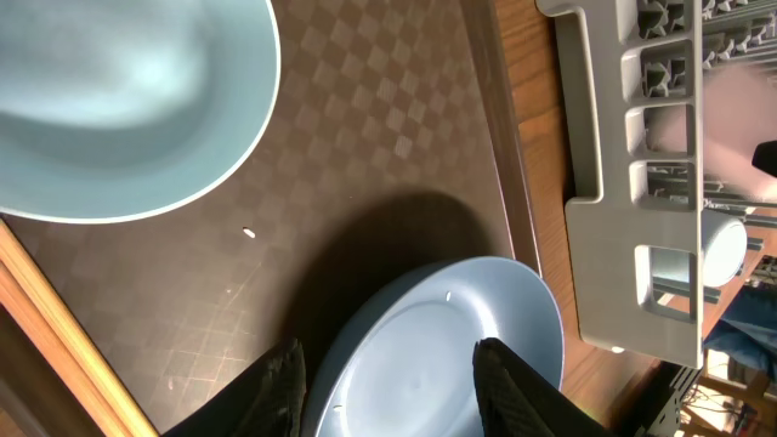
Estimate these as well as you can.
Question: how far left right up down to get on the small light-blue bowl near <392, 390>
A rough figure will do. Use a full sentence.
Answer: The lateral and vertical move bringing the gripper in line with the small light-blue bowl near <392, 390> is 0.00 m right and 0.15 m down.

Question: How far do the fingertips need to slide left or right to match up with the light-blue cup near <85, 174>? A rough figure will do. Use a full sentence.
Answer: The TCP must translate sideways to align with the light-blue cup near <85, 174>, by 0.12 m left.

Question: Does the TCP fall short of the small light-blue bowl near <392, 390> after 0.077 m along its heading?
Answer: Yep

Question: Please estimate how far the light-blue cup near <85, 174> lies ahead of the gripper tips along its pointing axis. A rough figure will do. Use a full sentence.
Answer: In the gripper's forward direction, the gap from the tips to the light-blue cup near <85, 174> measures 0.08 m.

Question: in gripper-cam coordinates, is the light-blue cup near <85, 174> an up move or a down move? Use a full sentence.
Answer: For pointing at the light-blue cup near <85, 174>, the required shift in the wrist image is up.

